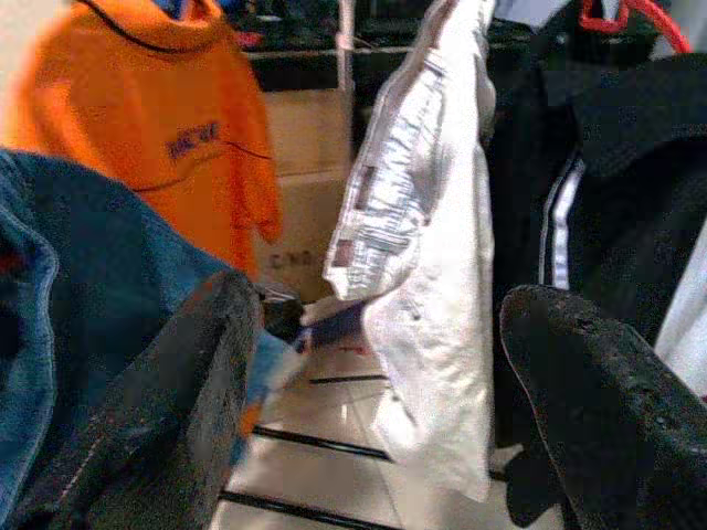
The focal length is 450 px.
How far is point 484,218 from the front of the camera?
367 mm

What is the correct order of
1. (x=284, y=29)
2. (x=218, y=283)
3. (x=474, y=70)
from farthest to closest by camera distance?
(x=284, y=29) > (x=474, y=70) > (x=218, y=283)

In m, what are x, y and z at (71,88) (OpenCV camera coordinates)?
(-0.243, -0.148, 0.383)

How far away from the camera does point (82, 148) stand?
15.45 inches

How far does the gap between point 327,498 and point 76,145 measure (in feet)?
2.476

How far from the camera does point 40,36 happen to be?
0.364 metres

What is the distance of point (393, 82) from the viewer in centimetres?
49.7

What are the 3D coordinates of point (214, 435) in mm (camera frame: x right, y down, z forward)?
(-23, 28, 73)

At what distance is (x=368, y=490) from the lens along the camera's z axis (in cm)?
87.0

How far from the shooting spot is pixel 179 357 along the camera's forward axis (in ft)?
0.221

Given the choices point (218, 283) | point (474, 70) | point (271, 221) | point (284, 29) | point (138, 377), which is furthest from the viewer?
point (284, 29)

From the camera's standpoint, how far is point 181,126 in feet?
1.696

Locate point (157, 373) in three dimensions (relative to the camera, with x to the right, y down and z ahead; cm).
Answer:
(-2.8, 1.6, 6.5)

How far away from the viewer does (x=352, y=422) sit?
3.231 ft

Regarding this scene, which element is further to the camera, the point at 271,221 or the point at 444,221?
the point at 271,221

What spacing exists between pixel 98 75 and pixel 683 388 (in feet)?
1.577

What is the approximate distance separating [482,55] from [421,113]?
6.9cm

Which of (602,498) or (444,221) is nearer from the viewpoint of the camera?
(602,498)

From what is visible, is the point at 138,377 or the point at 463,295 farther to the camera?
the point at 463,295

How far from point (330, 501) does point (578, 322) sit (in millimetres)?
902

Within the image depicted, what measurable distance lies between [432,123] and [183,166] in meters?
0.305

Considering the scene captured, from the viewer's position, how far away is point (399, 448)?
1.512ft

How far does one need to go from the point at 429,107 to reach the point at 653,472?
0.384 meters
